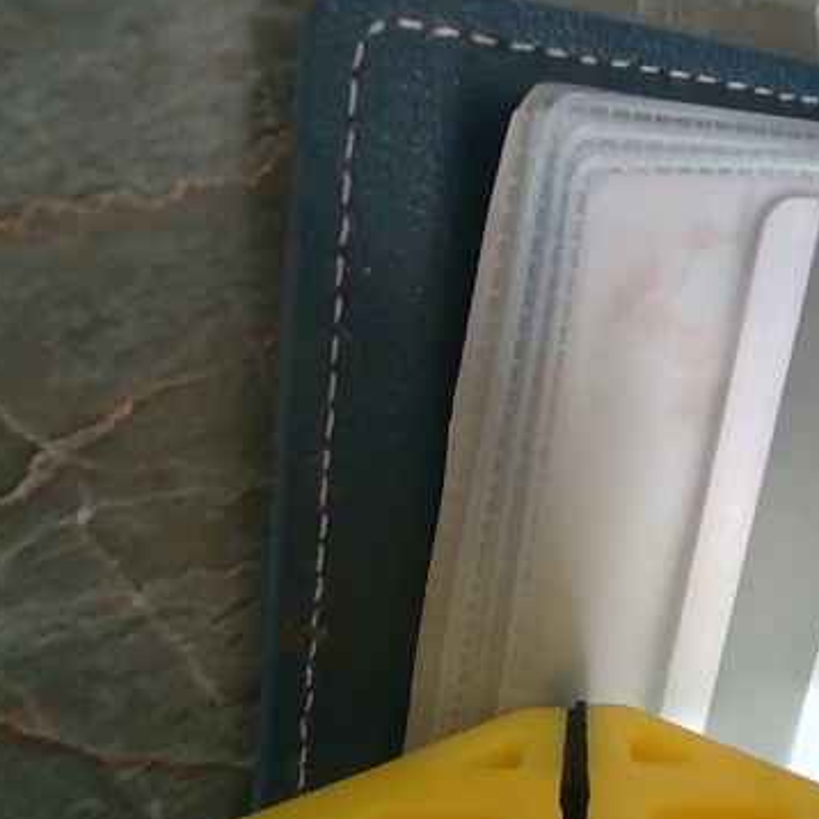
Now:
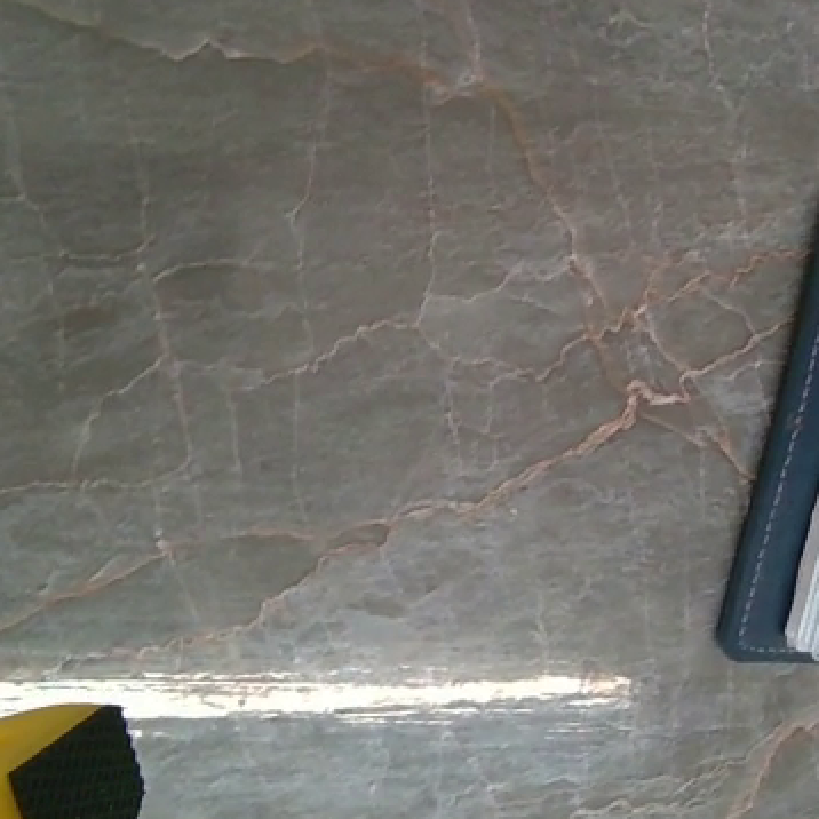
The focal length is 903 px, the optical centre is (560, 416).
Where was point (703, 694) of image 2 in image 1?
out of view
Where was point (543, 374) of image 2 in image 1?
out of view
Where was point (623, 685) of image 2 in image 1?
out of view
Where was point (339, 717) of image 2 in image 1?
out of view
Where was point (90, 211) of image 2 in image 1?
out of view
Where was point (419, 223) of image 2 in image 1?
out of view
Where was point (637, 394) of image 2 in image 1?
out of view
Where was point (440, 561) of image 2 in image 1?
out of view
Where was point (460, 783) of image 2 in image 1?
out of view
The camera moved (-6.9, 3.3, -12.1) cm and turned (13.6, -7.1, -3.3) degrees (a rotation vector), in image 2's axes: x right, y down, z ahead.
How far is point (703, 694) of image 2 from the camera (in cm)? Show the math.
Same point in image 1: out of view, so can't triangulate
Estimated depth ≈ 20.0 cm
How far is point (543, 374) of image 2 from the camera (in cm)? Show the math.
Same point in image 1: out of view, so can't triangulate
Estimated depth ≈ 16.9 cm
